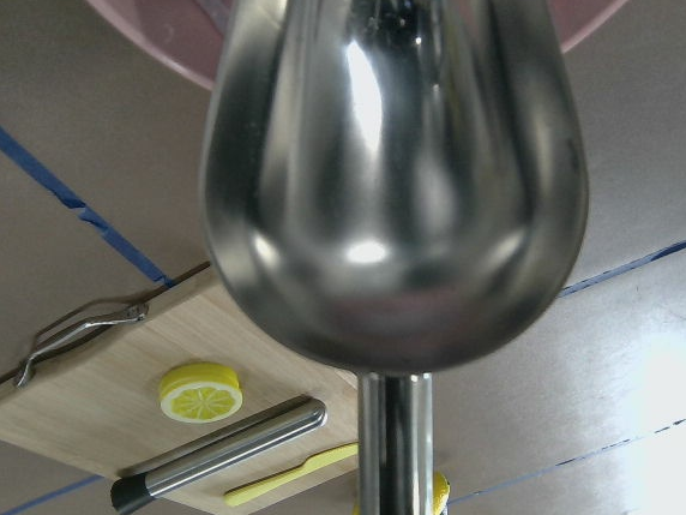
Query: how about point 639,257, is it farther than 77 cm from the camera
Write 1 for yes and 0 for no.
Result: 0
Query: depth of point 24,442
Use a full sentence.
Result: Measured from the camera, point 24,442 is 43.4 cm away.
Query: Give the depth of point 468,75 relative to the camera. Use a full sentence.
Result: The camera sees point 468,75 at a depth of 8.9 cm.
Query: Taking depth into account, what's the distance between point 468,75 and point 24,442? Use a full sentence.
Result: A string stretched from point 468,75 to point 24,442 would measure 47.1 cm.
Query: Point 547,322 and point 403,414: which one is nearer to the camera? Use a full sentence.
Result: Of point 547,322 and point 403,414, nearest the camera position is point 403,414.
